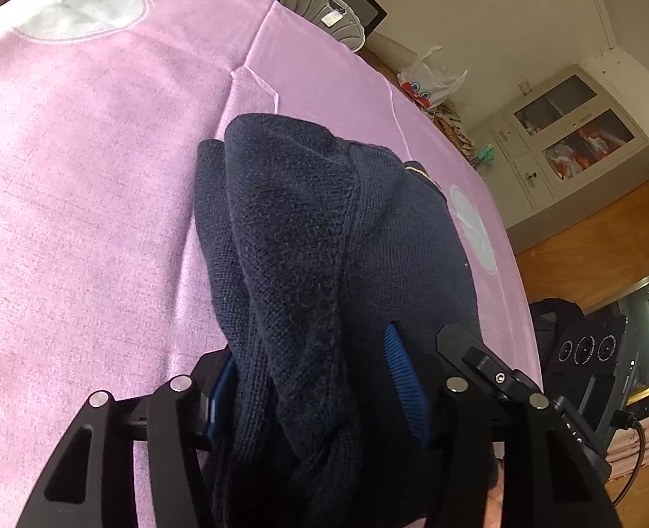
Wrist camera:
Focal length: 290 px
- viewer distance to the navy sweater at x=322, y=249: 109 mm
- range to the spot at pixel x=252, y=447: 75 mm
